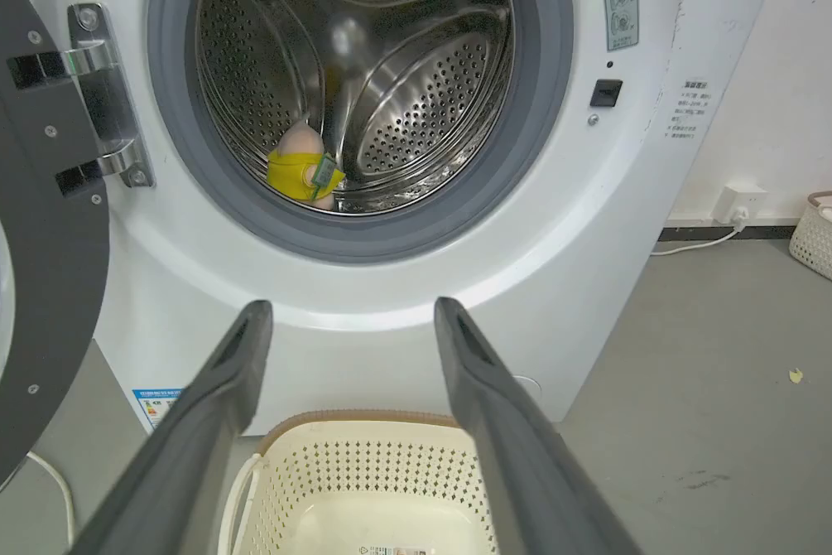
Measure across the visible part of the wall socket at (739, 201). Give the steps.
Physical size ~ 10.9 cm
Opposite edges: (728, 224), (750, 183)
Size in the image = sqrt((750 - 728)**2 + (224 - 183)**2) = 47 px
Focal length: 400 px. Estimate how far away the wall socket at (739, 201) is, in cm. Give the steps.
Distance = focal length * physical size / size in the image = 400 * 10.9 / 47 = 92.8 cm
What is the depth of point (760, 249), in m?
1.02
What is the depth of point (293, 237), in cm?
41.5
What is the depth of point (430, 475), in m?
0.52
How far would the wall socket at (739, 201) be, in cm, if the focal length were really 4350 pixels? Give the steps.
Distance = focal length * physical size / size in the image = 4350 * 10.9 / 47 = 1008.8 cm
